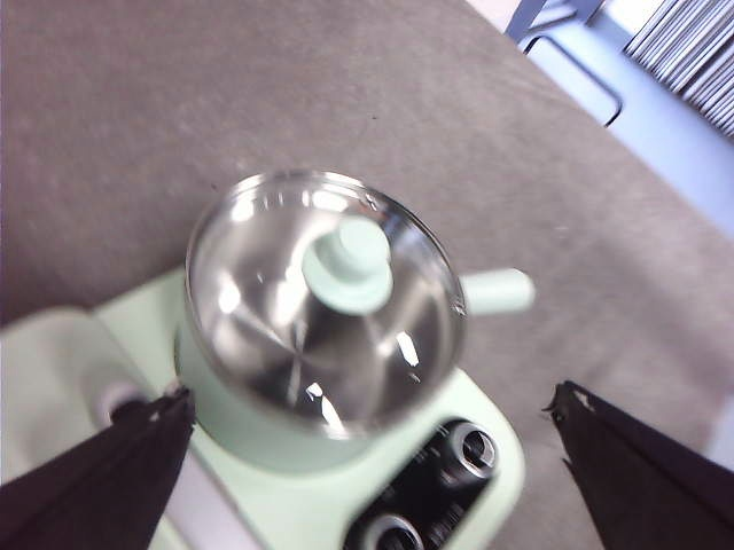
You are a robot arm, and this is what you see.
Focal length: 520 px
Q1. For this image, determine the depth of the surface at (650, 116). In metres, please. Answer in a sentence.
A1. The z-distance from the camera to the surface at (650, 116) is 2.75 m.

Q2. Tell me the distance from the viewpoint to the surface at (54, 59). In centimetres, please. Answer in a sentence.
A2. The surface at (54, 59) lies at roughly 48 cm from the camera.

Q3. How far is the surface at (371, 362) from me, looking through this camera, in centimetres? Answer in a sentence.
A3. From the viewpoint of this photo, the surface at (371, 362) is 28 cm away.

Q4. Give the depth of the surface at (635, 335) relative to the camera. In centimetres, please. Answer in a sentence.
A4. The camera sees the surface at (635, 335) at a depth of 57 cm.

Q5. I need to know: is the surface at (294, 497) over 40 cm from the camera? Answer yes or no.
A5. no

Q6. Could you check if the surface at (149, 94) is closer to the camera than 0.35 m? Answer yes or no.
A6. no

